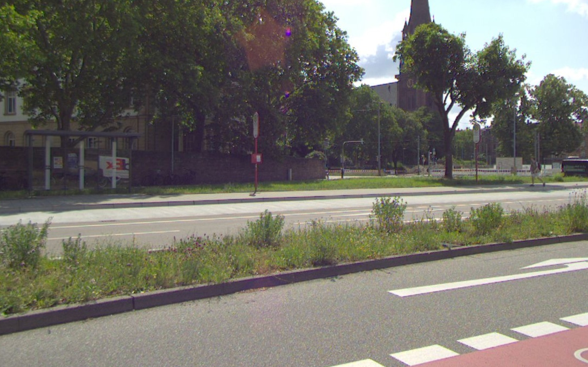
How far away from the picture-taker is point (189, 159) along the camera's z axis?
38640 mm

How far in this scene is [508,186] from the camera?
29643 mm

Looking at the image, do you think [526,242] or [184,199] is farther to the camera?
[184,199]

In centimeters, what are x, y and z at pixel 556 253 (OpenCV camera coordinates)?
(405, 103, 833)

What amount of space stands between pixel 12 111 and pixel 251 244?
6005 centimetres

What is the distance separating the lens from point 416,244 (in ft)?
26.6

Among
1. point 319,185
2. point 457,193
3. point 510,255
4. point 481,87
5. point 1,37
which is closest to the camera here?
point 510,255

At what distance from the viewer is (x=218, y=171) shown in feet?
137

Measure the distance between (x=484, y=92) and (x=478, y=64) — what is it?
6.41ft

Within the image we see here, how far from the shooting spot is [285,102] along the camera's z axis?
168 ft

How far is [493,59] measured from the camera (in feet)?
120

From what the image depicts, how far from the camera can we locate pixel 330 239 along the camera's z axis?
25.5 feet

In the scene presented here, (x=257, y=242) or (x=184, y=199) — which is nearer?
(x=257, y=242)

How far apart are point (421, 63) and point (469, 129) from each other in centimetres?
711

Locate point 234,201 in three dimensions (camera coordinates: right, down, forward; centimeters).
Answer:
(-225, 66, 2016)

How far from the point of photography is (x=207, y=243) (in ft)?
24.4

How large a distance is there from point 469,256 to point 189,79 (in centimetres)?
2329

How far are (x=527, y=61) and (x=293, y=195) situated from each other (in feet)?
76.0

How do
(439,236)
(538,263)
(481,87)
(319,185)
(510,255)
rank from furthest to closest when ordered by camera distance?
(481,87) → (319,185) → (439,236) → (510,255) → (538,263)

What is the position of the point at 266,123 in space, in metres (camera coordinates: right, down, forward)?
(-2.14, -4.46, 40.66)

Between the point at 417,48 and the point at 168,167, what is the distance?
63.9 feet

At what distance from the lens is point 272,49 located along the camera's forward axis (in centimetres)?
3632
